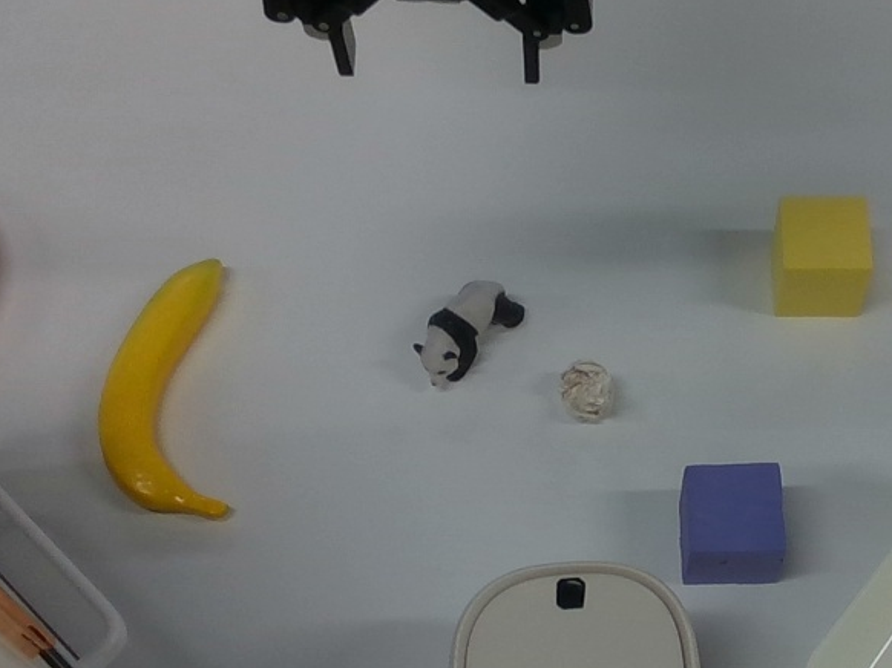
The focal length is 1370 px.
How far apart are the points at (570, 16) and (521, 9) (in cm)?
2.3
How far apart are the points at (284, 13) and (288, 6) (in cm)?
0.4
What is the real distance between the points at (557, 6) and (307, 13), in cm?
11.9
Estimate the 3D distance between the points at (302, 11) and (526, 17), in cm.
10.6
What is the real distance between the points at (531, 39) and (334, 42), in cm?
9.5
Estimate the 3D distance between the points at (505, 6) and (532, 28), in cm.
2.4
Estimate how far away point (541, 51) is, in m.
0.67
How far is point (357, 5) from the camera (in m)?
0.62
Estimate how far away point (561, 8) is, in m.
0.63
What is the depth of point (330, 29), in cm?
65.0
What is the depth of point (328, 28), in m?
0.65
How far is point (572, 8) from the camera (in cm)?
62.9
